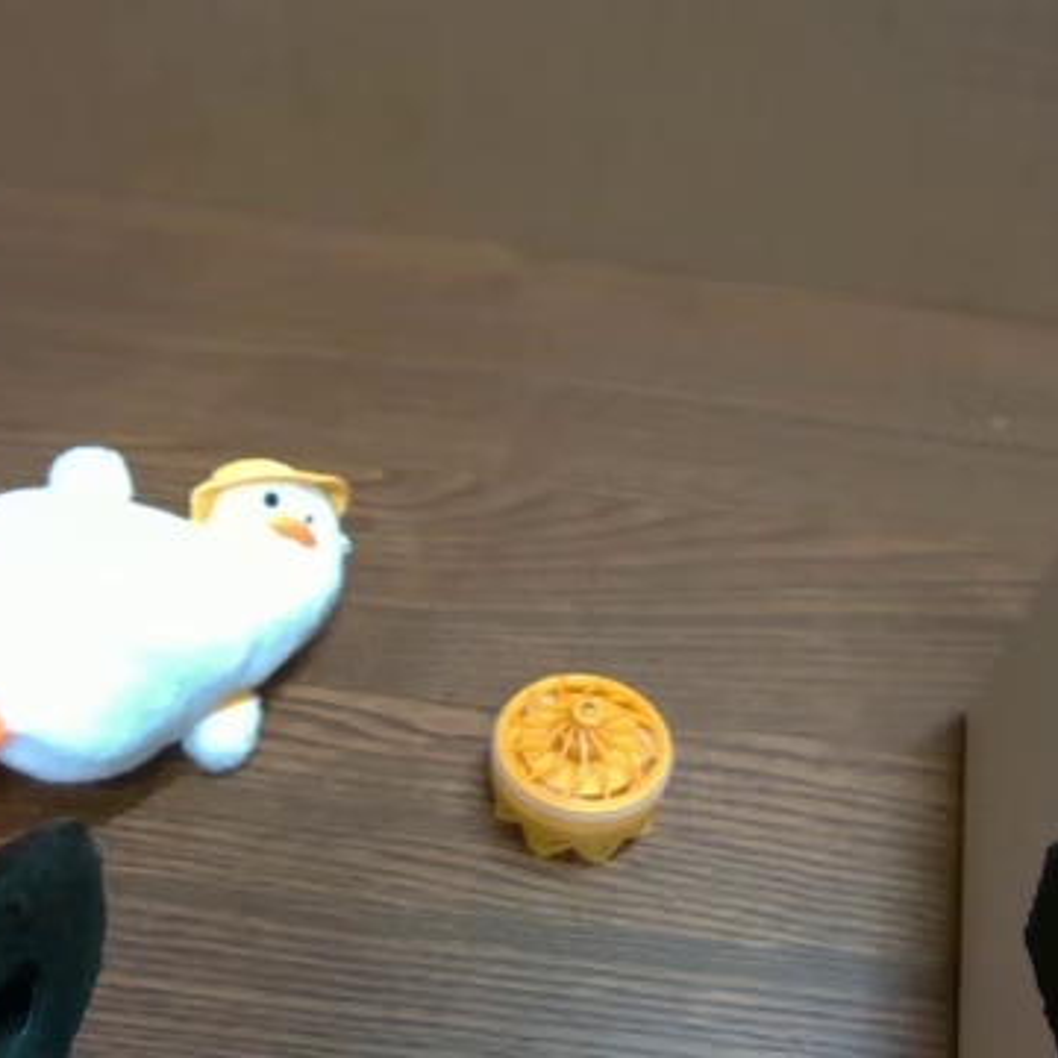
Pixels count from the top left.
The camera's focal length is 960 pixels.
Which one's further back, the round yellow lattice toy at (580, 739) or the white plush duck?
round yellow lattice toy
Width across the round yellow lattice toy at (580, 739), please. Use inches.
2.0
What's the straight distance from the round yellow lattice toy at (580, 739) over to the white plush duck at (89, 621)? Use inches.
5.2
